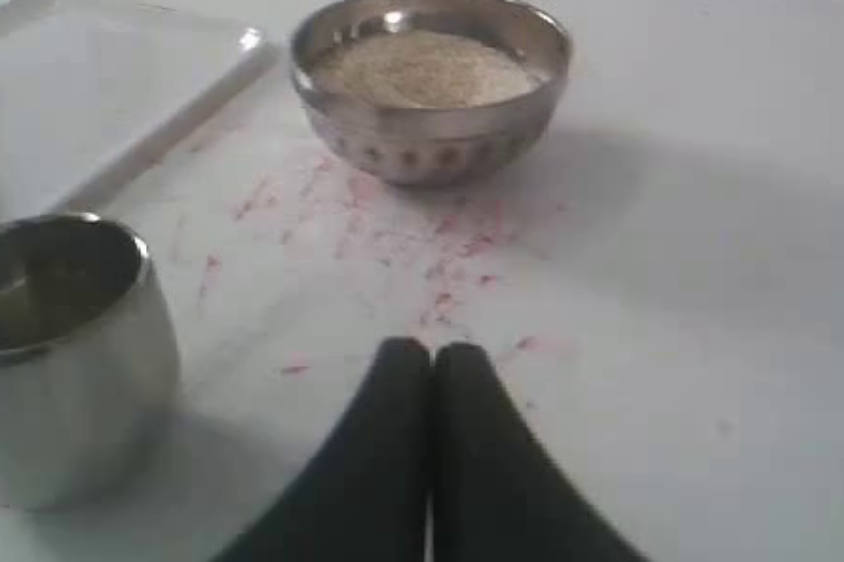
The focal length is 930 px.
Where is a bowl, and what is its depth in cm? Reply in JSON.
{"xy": [417, 147], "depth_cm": 42.7}
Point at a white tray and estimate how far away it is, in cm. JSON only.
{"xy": [82, 86], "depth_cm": 57.7}
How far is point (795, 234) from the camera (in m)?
0.445
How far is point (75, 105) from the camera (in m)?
0.559
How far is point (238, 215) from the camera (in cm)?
46.2
